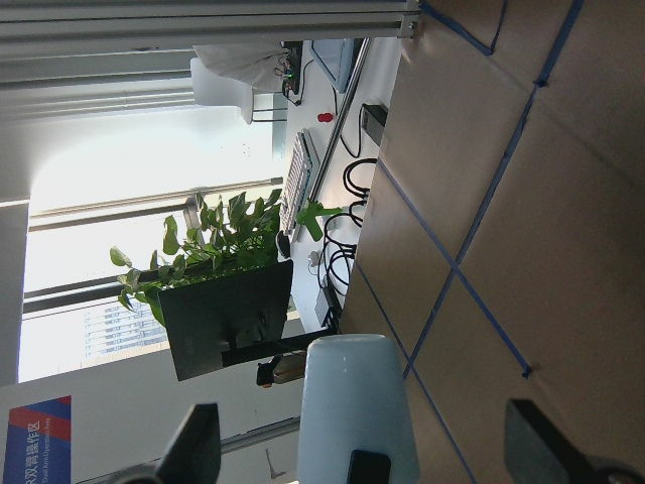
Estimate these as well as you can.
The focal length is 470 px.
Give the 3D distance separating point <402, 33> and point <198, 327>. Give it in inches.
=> 34 inches.
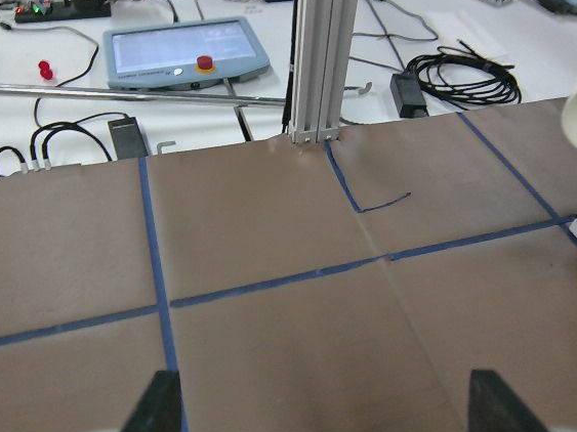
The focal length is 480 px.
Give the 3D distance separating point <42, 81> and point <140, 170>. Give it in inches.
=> 14 inches.
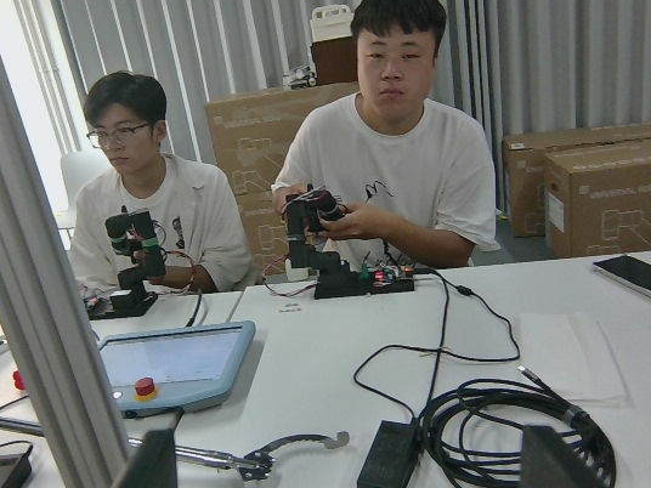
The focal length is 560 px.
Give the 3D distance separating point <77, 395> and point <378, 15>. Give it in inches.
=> 39 inches.
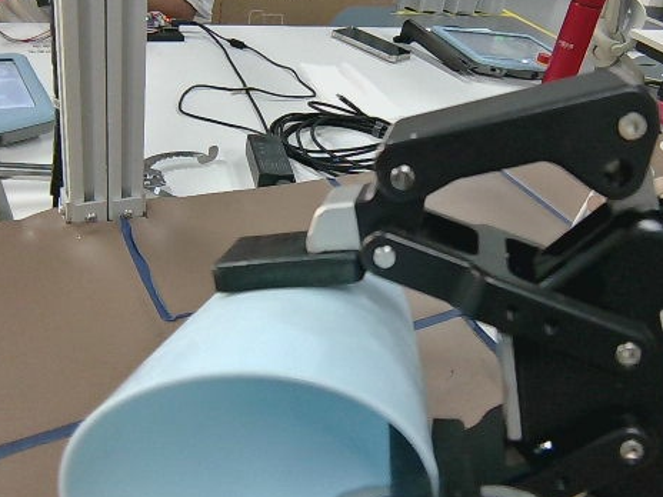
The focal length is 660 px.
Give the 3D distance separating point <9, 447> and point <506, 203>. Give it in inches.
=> 22 inches.
